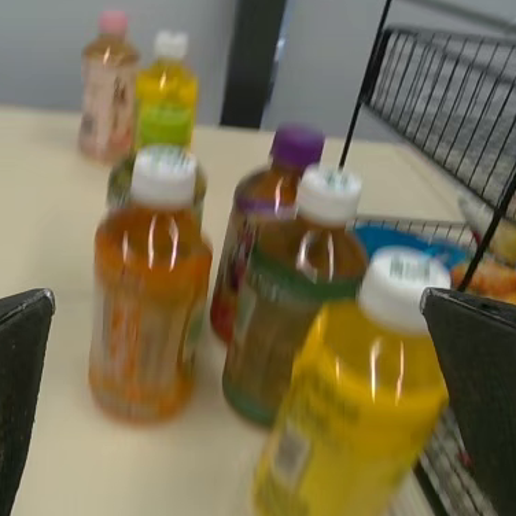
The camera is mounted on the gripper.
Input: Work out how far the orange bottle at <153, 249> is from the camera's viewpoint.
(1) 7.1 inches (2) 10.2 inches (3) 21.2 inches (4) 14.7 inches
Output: (2) 10.2 inches
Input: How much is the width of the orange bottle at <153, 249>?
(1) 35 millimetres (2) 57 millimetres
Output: (2) 57 millimetres
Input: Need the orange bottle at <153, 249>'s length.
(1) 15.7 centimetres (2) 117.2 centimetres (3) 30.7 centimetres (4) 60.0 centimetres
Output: (1) 15.7 centimetres
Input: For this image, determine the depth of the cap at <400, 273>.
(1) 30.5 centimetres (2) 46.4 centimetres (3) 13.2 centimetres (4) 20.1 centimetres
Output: (4) 20.1 centimetres
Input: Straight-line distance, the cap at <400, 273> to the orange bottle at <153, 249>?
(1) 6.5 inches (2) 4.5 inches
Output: (2) 4.5 inches
